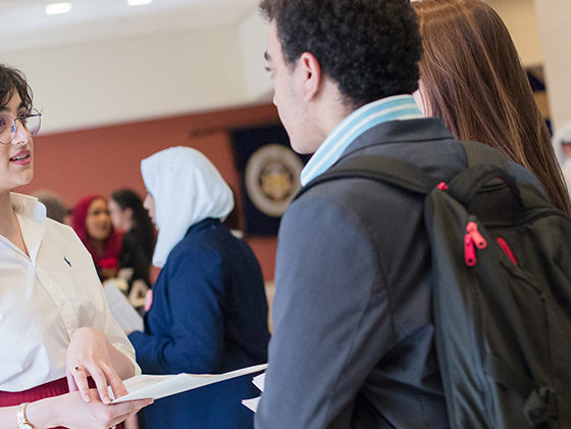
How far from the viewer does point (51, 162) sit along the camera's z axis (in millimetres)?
9985

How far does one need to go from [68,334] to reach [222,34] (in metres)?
7.95

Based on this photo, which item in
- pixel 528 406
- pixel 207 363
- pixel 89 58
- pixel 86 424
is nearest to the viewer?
pixel 528 406

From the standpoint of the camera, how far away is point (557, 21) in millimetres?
7258

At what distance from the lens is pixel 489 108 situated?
1.80 metres

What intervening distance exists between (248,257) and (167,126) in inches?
302

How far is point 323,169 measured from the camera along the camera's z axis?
1.30m

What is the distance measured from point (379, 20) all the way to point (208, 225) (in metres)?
1.82

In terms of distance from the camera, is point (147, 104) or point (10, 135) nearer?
point (10, 135)

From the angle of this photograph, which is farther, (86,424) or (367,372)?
(86,424)

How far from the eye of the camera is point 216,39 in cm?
942

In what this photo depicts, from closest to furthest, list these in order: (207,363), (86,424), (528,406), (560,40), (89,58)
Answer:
(528,406), (86,424), (207,363), (560,40), (89,58)

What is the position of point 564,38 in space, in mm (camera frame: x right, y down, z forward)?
(2347, -1480, 7206)

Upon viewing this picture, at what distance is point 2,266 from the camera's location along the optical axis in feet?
5.82

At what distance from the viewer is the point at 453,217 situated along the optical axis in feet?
3.67

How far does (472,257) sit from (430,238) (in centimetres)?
6

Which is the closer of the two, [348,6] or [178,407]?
[348,6]

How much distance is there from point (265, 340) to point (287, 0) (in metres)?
1.77

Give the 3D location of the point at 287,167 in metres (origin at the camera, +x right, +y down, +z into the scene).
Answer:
(0.02, -0.60, 10.73)

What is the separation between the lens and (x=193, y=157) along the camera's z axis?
10.4 ft

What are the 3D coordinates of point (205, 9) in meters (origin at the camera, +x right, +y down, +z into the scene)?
(-0.80, -2.05, 8.47)

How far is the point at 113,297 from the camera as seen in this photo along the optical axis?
340 cm

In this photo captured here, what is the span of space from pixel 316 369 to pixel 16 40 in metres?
8.19
